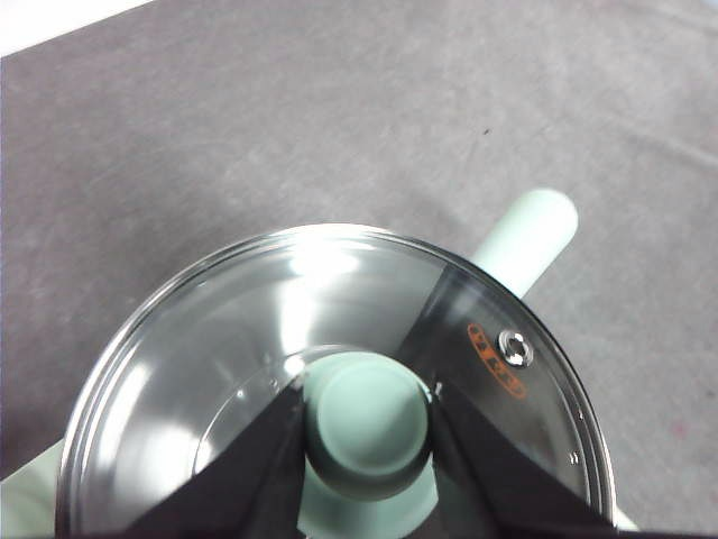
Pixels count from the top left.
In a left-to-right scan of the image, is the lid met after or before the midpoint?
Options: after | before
before
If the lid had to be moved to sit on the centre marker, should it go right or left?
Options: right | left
right
